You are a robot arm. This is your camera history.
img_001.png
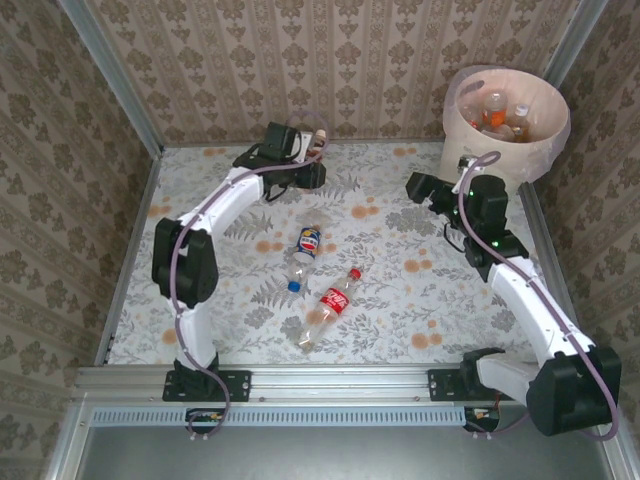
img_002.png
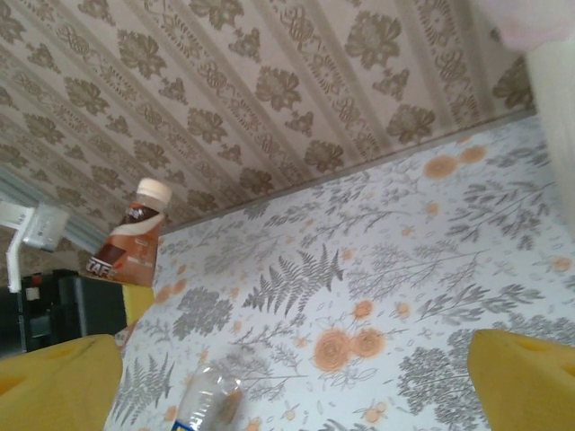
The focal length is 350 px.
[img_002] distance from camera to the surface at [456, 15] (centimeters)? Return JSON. {"answer_cm": 38.5}
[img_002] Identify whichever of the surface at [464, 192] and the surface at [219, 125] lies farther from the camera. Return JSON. {"answer": "surface at [219, 125]"}
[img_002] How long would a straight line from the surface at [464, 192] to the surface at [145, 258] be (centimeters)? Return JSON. {"answer_cm": 35.6}
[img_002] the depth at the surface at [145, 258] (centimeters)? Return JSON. {"answer_cm": 32.8}
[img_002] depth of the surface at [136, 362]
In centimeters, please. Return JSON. {"answer_cm": 55.4}
